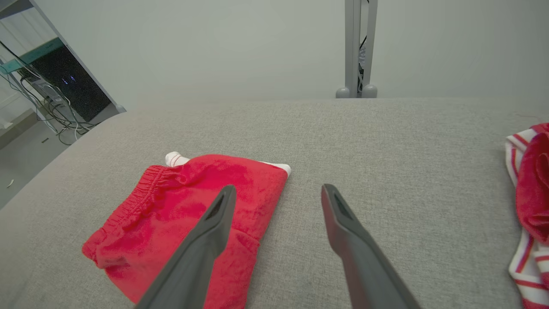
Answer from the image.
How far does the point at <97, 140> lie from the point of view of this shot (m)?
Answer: 0.448
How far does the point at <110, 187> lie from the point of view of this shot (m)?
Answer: 0.308
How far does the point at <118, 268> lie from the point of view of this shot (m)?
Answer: 0.168
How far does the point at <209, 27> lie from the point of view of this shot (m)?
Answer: 0.584
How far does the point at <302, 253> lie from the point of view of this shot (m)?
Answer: 0.182
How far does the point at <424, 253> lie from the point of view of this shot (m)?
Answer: 0.161
